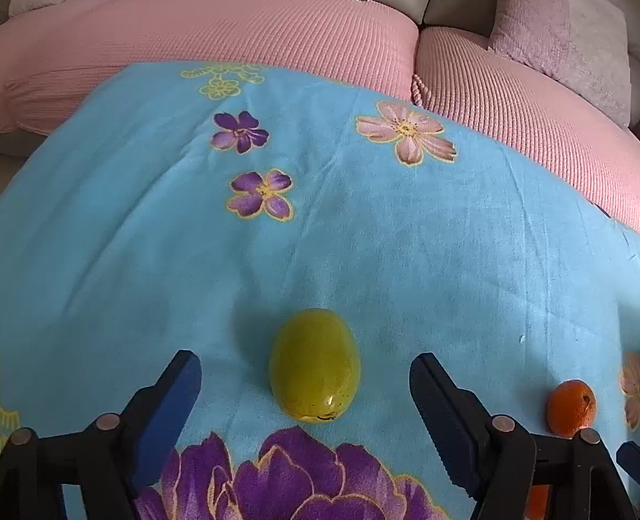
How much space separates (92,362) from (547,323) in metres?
0.27

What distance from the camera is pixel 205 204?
0.604 feet

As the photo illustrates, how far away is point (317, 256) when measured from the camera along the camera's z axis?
7.08 inches

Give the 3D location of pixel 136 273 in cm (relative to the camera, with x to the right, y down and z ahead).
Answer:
(-9.6, 0.7, 15.4)

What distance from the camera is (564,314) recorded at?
0.627ft

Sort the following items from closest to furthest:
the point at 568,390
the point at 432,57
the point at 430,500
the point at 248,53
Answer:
the point at 430,500 < the point at 568,390 < the point at 248,53 < the point at 432,57

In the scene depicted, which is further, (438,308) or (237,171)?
(237,171)

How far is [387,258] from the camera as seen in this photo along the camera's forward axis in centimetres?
18.8

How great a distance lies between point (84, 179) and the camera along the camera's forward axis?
6.93 inches

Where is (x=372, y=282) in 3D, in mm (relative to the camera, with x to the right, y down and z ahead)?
(29, 12, 178)

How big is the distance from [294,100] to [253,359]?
209 millimetres

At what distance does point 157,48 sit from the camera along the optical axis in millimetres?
335

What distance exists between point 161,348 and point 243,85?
22.6 cm

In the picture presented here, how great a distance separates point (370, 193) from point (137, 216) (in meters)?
0.15

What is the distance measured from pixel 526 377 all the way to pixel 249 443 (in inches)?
6.31

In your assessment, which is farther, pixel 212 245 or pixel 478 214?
pixel 478 214

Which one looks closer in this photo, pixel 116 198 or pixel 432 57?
pixel 116 198

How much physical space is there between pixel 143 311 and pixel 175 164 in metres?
0.10

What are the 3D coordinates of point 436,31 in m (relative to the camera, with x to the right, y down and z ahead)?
(0.276, -0.527, 0.600)

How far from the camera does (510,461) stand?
0.06 metres

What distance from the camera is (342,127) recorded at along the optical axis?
0.24 metres

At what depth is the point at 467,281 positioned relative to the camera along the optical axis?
19.0 centimetres

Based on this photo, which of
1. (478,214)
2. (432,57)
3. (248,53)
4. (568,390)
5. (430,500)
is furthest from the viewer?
(432,57)
